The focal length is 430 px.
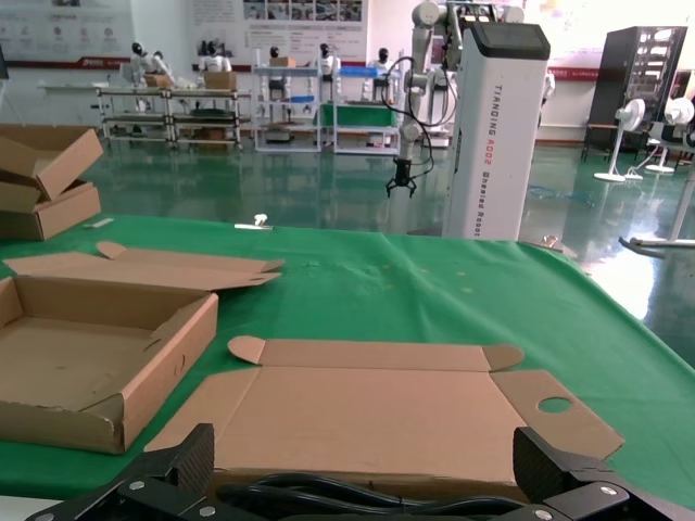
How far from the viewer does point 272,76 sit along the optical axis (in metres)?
5.25

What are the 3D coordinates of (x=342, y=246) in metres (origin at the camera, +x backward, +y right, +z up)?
(-0.733, -0.012, 0.026)

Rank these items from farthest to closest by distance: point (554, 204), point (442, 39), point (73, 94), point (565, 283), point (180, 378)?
point (73, 94)
point (554, 204)
point (442, 39)
point (565, 283)
point (180, 378)

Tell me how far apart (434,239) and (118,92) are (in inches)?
243.77

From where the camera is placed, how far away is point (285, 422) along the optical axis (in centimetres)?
32.0

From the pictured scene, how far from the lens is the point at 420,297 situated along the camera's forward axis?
0.56 metres

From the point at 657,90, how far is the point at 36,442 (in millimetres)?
6016

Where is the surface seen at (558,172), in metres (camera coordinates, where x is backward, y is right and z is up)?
(-4.808, 2.378, 1.028)

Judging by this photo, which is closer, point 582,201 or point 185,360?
point 185,360

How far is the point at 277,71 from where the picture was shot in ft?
16.45

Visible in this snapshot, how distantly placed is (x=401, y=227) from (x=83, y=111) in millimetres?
5513

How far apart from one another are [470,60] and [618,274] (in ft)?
5.29

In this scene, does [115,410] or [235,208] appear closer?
[115,410]

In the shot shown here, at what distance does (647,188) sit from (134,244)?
494.5cm

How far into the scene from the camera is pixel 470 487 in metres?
0.25

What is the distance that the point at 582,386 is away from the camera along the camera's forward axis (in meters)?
0.40

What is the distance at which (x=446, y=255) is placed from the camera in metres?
0.71

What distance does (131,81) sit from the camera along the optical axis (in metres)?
5.78

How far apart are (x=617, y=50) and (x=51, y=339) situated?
6.11 meters

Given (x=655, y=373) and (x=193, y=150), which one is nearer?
(x=655, y=373)

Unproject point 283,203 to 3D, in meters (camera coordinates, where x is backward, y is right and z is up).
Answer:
(-3.494, -0.537, 0.483)

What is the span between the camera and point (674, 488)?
29.6 cm

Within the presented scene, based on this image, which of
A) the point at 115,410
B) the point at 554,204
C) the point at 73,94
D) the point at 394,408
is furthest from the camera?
the point at 73,94
